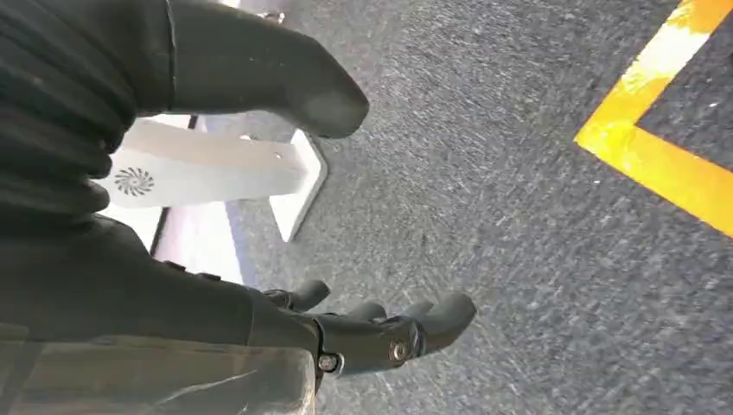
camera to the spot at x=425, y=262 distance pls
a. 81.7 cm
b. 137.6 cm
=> a. 81.7 cm
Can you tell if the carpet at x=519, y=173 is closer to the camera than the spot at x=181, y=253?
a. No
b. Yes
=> b. Yes
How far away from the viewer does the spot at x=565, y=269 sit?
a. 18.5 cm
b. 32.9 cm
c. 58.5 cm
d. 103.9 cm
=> c. 58.5 cm
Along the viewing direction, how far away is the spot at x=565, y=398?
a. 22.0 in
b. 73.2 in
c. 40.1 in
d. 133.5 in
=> a. 22.0 in
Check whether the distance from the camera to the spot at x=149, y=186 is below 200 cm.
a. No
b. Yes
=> b. Yes
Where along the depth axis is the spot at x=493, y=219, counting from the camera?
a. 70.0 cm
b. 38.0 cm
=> a. 70.0 cm
